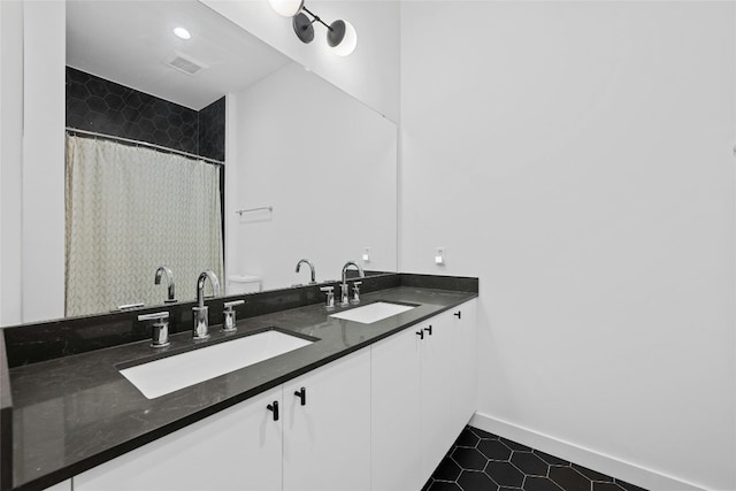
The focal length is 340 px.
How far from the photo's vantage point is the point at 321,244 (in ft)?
6.43

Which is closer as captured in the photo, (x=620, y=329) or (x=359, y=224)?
(x=620, y=329)

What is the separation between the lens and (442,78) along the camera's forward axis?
7.47 feet

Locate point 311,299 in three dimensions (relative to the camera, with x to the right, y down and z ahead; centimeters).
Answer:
(-30, 28, 179)

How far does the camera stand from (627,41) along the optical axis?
165cm

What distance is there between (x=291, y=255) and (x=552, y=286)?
55.9 inches

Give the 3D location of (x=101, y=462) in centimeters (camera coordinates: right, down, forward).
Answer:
(-42, 35, 54)

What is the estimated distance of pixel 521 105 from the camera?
197cm

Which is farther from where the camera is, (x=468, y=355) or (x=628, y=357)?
(x=468, y=355)

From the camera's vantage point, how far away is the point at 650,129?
159 cm

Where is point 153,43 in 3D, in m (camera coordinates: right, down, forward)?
(-0.76, -0.72, 1.21)

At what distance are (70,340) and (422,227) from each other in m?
1.89

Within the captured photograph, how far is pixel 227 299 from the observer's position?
54.4 inches

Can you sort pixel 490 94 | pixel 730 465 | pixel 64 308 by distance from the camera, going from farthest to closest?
1. pixel 490 94
2. pixel 730 465
3. pixel 64 308

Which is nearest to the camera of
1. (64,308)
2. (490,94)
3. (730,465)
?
(64,308)

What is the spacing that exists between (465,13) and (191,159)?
76.7 inches

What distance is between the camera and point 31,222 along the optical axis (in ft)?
3.04

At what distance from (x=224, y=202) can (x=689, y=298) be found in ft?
6.78

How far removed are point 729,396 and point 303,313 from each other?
188cm

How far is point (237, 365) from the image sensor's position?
3.82 ft

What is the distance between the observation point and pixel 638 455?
5.38ft

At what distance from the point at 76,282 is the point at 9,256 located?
0.16 m
